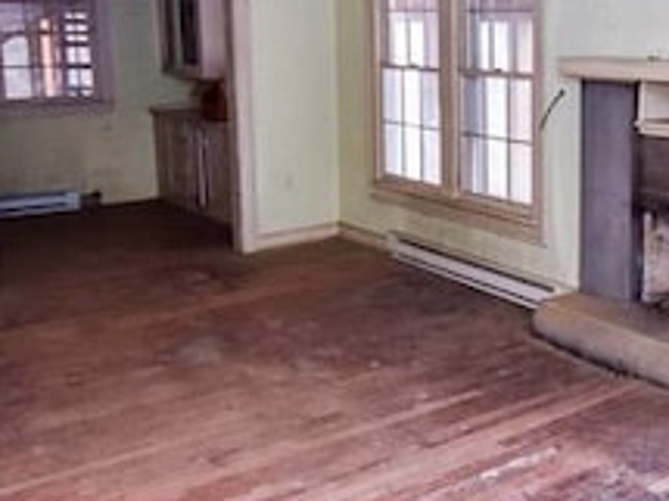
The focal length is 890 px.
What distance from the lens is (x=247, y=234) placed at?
6327 millimetres

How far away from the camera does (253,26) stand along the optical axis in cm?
606

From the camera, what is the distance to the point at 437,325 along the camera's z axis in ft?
15.4

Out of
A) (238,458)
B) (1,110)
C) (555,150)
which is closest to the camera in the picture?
(238,458)

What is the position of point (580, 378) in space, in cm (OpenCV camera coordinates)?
(109, 56, 390)

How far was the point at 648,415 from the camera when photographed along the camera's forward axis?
349cm

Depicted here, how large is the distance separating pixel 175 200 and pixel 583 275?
4.48m

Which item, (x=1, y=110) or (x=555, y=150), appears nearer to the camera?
(x=555, y=150)

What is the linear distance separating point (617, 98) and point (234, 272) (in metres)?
2.77

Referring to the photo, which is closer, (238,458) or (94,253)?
(238,458)

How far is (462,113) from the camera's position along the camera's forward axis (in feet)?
17.2

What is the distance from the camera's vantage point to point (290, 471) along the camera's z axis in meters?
3.34

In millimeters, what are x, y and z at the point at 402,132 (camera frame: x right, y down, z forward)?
(470, -787, 5873)

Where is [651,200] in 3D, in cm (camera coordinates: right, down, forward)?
(153, -23, 410)

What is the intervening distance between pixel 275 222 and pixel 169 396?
2.51 metres

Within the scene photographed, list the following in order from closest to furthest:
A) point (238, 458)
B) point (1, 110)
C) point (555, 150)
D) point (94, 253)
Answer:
point (238, 458)
point (555, 150)
point (94, 253)
point (1, 110)

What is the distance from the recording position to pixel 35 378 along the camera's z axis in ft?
14.4

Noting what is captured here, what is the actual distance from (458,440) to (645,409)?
2.57 feet

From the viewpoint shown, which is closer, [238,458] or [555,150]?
[238,458]

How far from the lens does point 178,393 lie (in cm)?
409

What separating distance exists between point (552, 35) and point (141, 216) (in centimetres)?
423

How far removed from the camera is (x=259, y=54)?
6.13 meters

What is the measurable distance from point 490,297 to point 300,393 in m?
1.54
